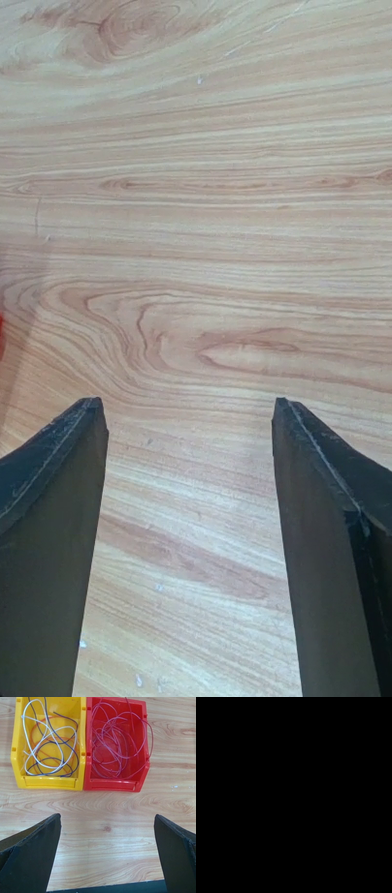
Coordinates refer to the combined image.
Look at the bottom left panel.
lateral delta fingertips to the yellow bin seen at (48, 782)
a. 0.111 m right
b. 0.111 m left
b
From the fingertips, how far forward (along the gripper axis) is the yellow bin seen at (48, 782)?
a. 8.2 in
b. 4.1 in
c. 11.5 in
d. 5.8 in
d
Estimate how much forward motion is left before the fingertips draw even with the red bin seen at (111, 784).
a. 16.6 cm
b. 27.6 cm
a
